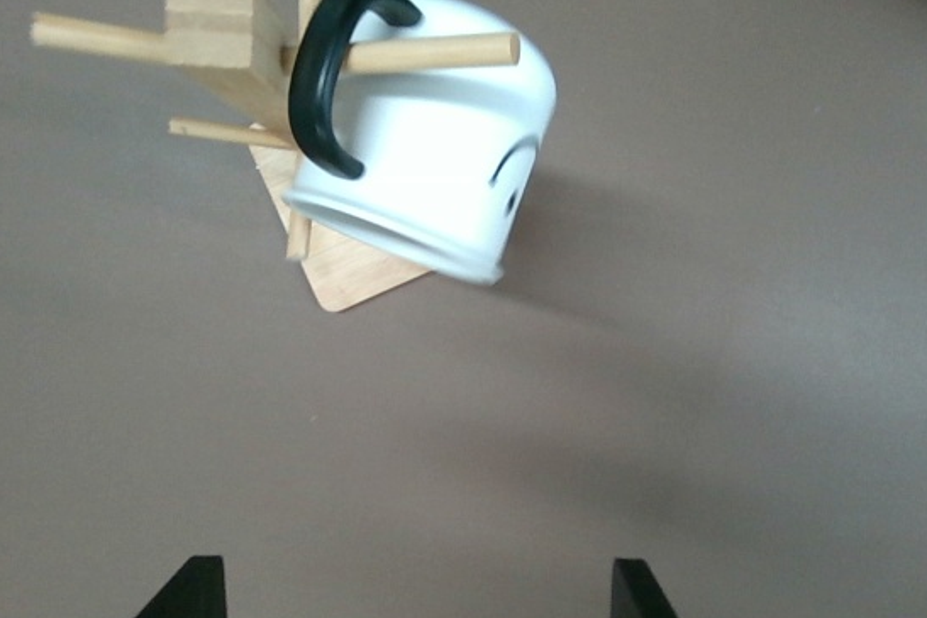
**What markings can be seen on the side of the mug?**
It has a dark curved line and a small dark spot near it.

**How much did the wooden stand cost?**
The photo can't show what the stand cost, so I can't tell.

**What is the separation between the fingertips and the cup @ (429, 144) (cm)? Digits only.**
15.0

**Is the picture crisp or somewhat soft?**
Somewhat soft and slightly blurry

